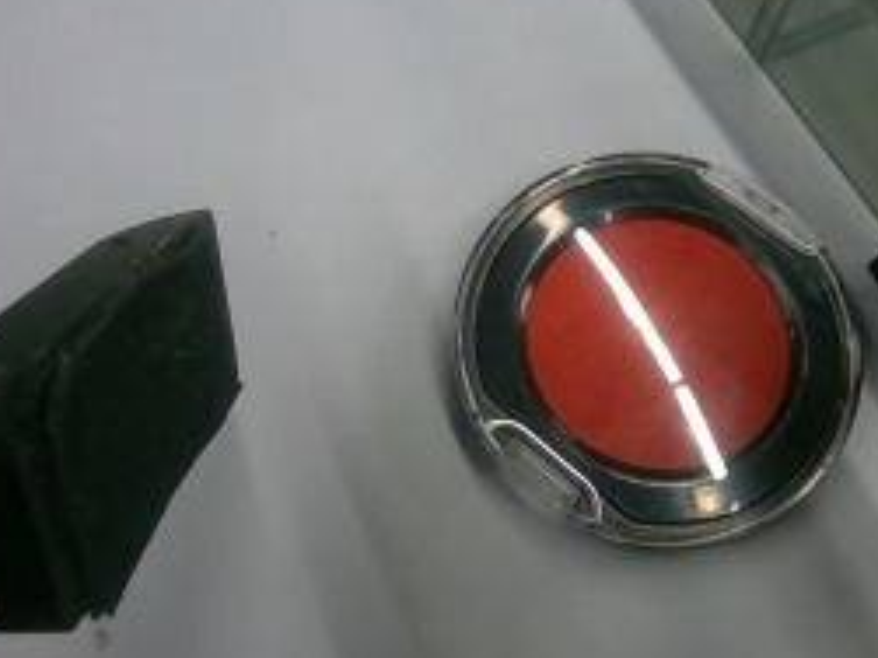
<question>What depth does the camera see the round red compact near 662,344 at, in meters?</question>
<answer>roughly 0.116 meters</answer>
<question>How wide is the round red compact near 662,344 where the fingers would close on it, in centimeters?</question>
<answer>roughly 6.1 centimeters</answer>
